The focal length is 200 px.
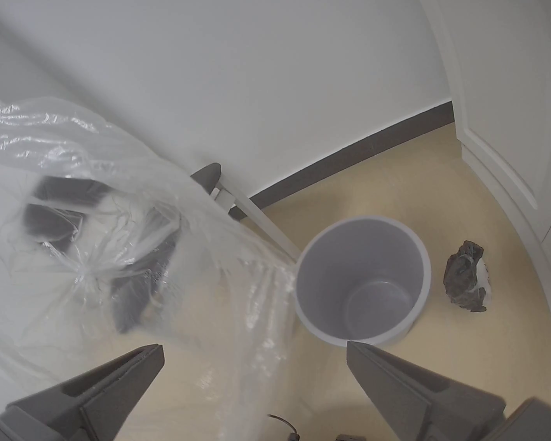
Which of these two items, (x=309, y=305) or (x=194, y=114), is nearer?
(x=309, y=305)

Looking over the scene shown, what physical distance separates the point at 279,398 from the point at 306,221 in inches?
24.25

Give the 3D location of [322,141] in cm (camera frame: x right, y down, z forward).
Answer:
(18.5, -31.0, 76.6)

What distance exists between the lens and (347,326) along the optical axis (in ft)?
1.474

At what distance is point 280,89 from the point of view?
0.631m

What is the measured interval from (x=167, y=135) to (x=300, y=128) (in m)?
0.540

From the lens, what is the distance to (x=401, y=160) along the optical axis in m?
0.687

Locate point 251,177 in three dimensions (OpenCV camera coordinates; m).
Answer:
(-0.104, -0.196, 0.903)

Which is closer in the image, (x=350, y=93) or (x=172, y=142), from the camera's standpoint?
(x=350, y=93)

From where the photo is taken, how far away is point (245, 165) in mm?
860

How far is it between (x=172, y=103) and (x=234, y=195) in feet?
1.714

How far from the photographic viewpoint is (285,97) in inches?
25.65

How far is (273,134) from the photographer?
75.5cm

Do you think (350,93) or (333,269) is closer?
(333,269)

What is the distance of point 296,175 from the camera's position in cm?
88.1

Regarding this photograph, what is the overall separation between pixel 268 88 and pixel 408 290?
2.371ft

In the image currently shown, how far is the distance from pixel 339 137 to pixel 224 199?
550mm

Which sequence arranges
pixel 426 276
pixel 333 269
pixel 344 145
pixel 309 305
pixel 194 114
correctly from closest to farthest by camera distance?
pixel 426 276 < pixel 309 305 < pixel 333 269 < pixel 194 114 < pixel 344 145

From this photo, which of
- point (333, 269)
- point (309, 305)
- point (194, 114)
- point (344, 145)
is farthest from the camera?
point (344, 145)

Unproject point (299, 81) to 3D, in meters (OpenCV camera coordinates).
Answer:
(0.086, -0.464, 0.609)

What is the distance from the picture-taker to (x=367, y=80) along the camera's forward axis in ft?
1.912

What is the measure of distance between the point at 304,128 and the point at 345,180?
10.32 inches

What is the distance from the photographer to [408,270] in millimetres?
348
